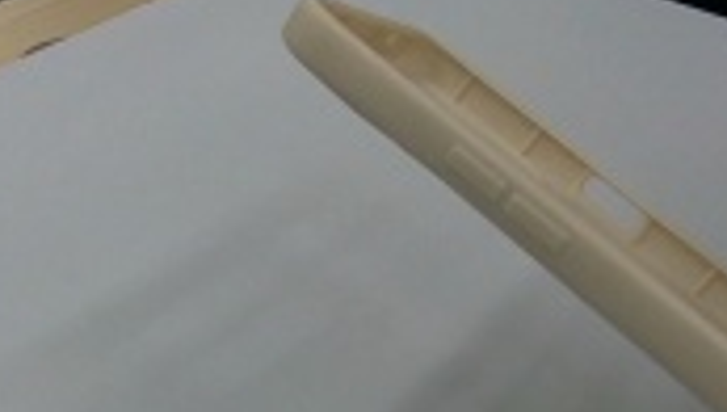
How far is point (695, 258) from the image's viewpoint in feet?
0.772

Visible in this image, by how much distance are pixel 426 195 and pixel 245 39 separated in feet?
0.493

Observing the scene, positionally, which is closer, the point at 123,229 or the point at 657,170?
the point at 123,229

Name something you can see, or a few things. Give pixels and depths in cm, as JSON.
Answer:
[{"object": "case", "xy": [544, 195], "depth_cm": 17.1}]

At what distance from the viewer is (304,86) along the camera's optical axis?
0.438 meters

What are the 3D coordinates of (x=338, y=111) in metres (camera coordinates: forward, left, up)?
(0.423, 0.012, 0.043)

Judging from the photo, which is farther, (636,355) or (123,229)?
(123,229)

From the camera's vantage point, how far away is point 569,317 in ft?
1.077

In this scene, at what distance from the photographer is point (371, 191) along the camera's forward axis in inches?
14.85

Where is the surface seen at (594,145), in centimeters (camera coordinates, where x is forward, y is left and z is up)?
(41.1, -10.0, 2.6)

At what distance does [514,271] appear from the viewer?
34.5 cm

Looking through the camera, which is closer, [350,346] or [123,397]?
[123,397]

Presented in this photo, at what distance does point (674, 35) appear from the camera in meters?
0.491

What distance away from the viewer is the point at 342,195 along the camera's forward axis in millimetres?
374

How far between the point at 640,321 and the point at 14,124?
31.8 centimetres

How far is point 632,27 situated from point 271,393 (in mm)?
307

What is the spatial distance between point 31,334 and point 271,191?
0.377 ft

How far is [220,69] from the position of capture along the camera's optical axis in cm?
44.8
